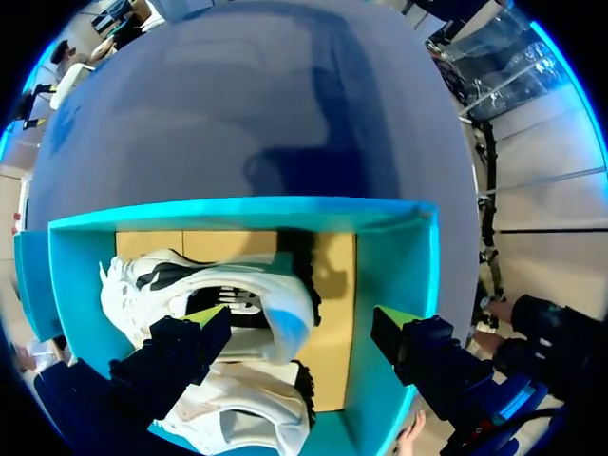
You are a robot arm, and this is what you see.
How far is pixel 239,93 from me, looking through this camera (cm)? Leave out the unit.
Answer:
23.1
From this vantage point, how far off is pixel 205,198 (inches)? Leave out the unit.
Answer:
8.9
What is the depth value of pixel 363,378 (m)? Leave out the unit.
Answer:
0.172
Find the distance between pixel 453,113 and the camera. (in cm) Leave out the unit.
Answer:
24.8
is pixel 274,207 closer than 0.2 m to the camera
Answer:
Yes.
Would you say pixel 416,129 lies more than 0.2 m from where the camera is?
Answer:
Yes.
